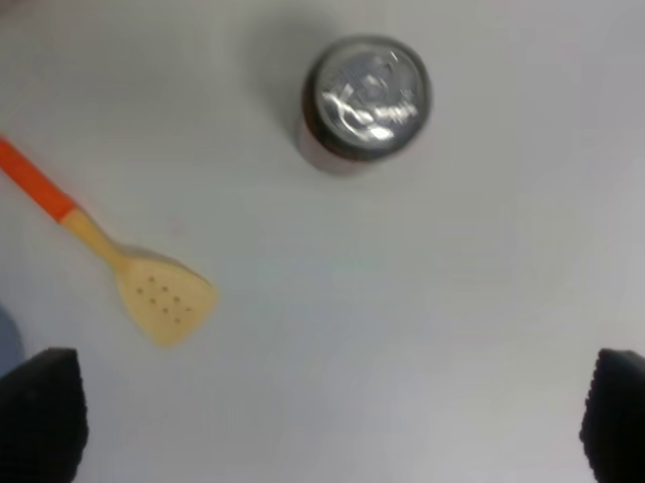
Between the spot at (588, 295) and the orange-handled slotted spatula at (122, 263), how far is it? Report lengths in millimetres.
I get 304 mm.
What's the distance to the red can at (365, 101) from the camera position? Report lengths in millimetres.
285 mm or so.
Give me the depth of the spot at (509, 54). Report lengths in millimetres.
It's 409 mm away.
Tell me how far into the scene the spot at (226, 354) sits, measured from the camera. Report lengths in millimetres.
That's 394 mm.
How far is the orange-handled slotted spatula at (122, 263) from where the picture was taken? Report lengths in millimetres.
Approximately 380 mm.
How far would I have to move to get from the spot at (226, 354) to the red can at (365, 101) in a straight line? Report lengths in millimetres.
I get 194 mm.
